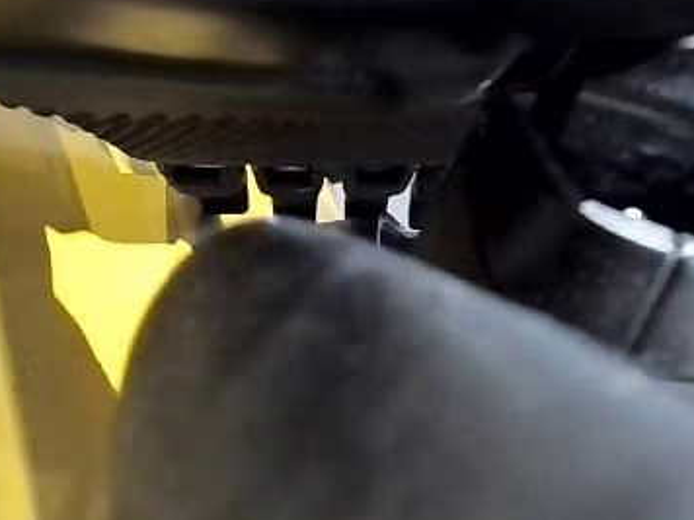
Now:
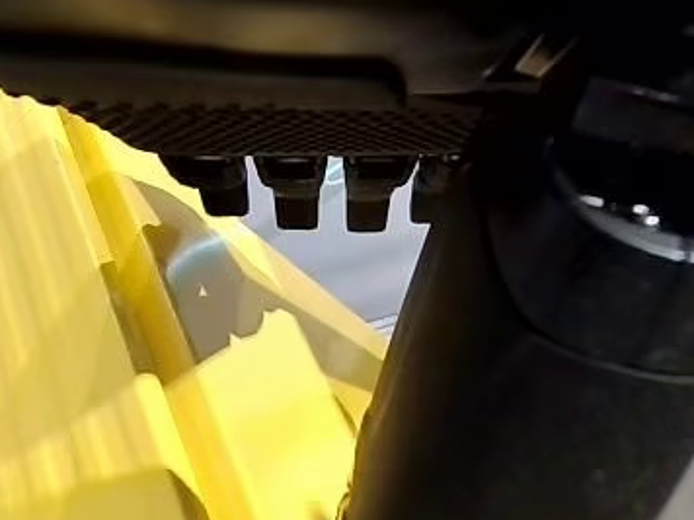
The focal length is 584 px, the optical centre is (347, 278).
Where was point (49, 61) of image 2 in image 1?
on the gripper
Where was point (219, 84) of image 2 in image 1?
on the gripper
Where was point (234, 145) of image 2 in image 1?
on the gripper
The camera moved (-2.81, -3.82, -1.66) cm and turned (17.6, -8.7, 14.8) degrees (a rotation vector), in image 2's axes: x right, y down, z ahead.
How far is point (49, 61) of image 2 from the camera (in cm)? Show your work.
Same point in image 1: it moves with the camera, so can't triangulate
Estimated depth ≈ 5.7 cm
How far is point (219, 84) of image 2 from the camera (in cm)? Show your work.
Same point in image 1: it moves with the camera, so can't triangulate
Estimated depth ≈ 6.0 cm
